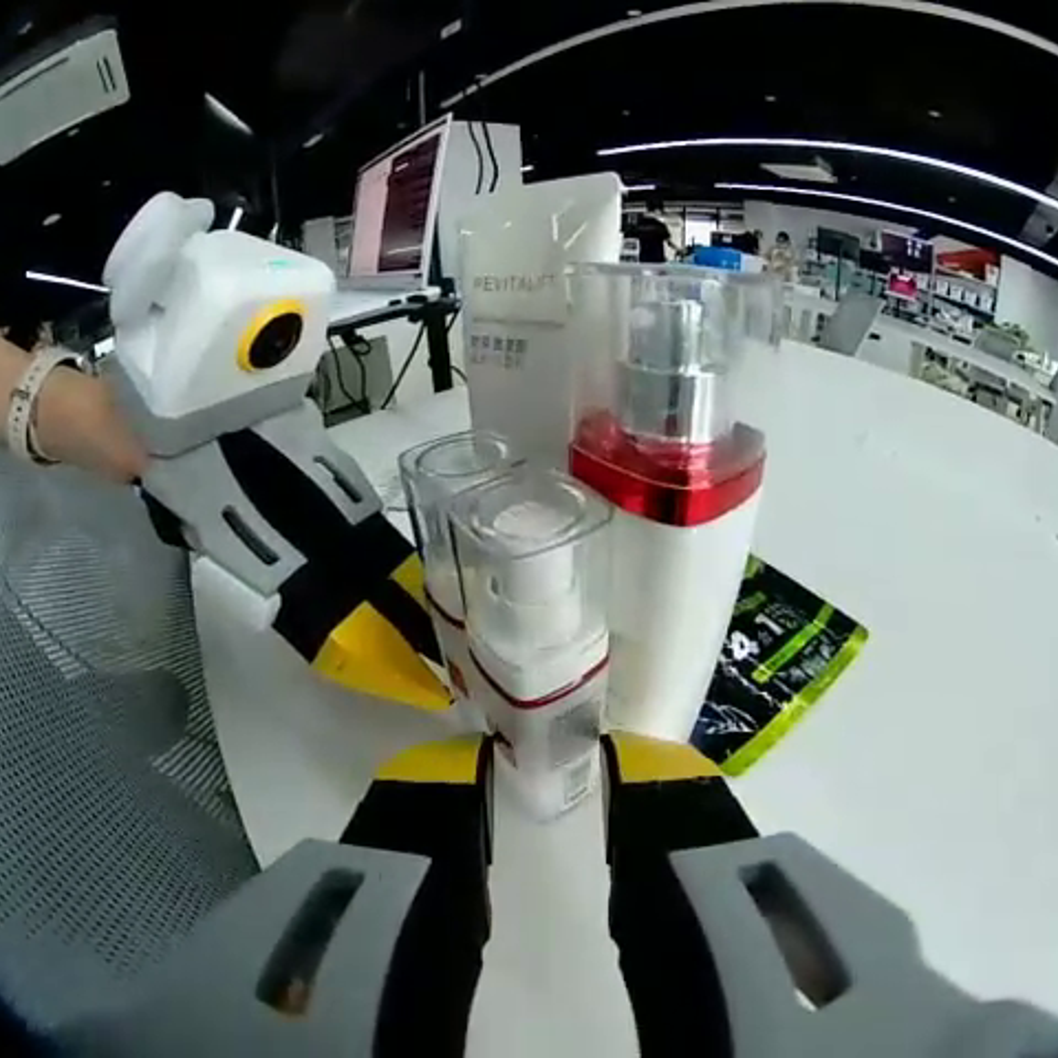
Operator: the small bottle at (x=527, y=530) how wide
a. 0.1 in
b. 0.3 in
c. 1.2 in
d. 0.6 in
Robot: c
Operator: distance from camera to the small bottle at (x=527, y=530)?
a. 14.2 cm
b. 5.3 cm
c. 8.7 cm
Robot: c
